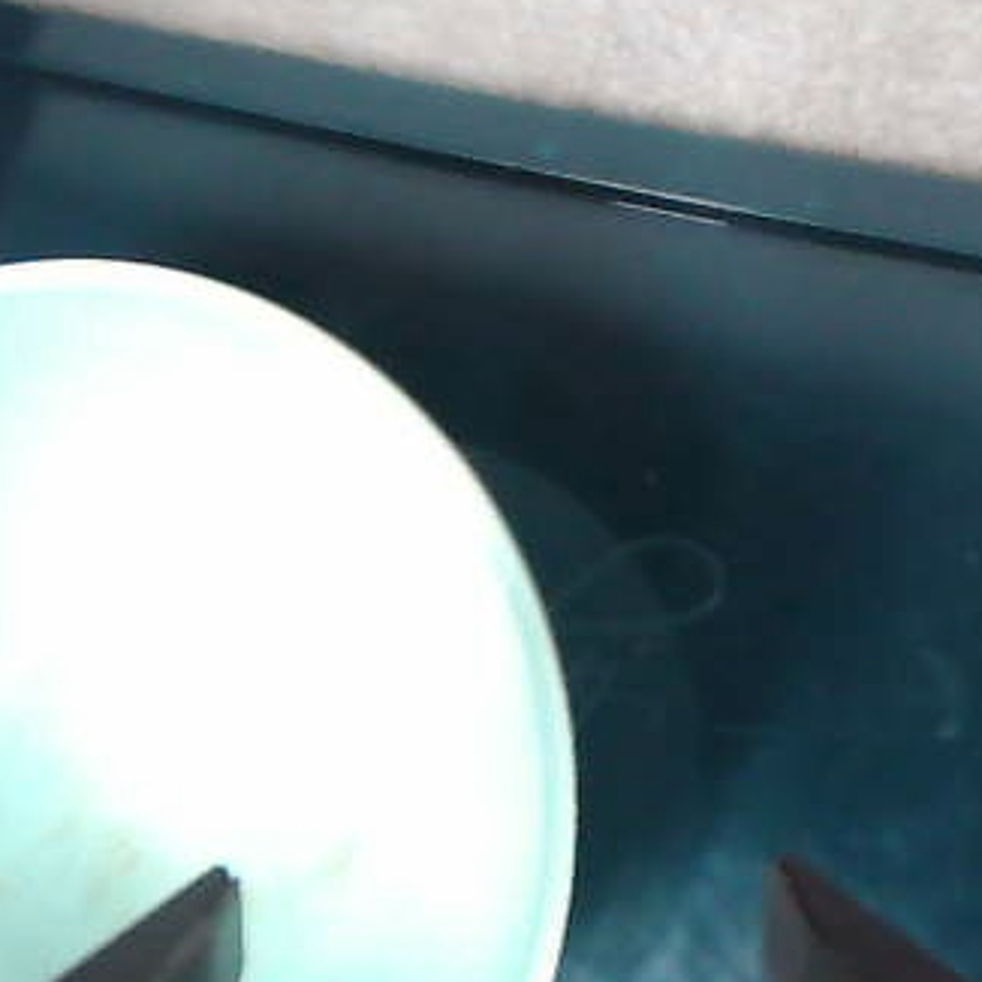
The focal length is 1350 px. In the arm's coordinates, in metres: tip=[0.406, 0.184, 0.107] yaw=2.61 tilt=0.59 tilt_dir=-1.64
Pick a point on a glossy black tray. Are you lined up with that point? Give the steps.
Glossy black tray: pixel (971, 528)
Spot straight below the gripper: (544, 898)
Offset right in the image ≈ 0.045 m
Offset up in the image ≈ 0.046 m
Image right, in the arm's axes = (cos(yaw), sin(yaw)) = (cos(2.61), sin(2.61)) = (-0.862, 0.507)
Image up, in the arm's axes = (-sin(yaw), cos(yaw)) = (-0.507, -0.862)
Move = offset right · image right + offset up · image up = 0.045 · (-0.862, 0.507) + 0.046 · (-0.507, -0.862) = (-0.062, -0.017) m
Goal = tip + move = (0.406, 0.184) + (-0.062, -0.017) = (0.344, 0.167) m
Length of the move = √((-0.062)² + (-0.017)²) = 0.064 m
Lined up (within 0.02 m)? 0.064 ≥ 0.02, so no
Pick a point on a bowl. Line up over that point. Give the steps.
Bowl: pixel (67, 588)
Spot straight below the gripper: (544, 898)
Offset right in the image ≈ -0.082 m
Offset up in the image ≈ 0.039 m
Image right, in the arm's axes = (cos(yaw), sin(yaw)) = (cos(2.61), sin(2.61)) = (-0.862, 0.507)
Image up, in the arm's axes = (-sin(yaw), cos(yaw)) = (-0.507, -0.862)
Move = offset right · image right + offset up · image up = -0.082 · (-0.862, 0.507) + 0.039 · (-0.507, -0.862) = (0.051, -0.075) m
Goal = tip + move = (0.406, 0.184) + (0.051, -0.075) = (0.457, 0.109) m
Length of the move = √(0.051² + (-0.075)²) = 0.091 m
Already lined up (within 0.02 m)? 0.091 ≥ 0.02, so no
